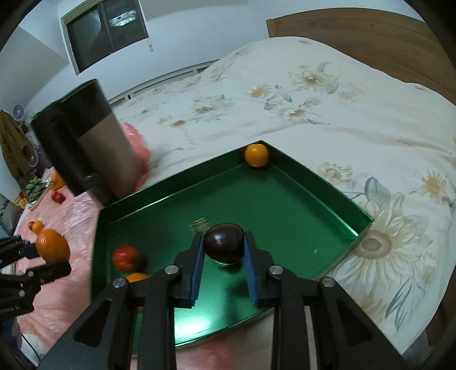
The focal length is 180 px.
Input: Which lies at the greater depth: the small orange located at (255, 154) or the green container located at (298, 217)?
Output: The small orange is further away.
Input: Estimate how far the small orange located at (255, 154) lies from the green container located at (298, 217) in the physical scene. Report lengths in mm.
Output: 117 mm or so.
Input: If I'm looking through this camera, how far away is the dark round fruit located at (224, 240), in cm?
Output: It's about 11 cm away.
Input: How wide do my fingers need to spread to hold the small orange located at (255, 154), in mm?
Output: That'd be about 38 mm.
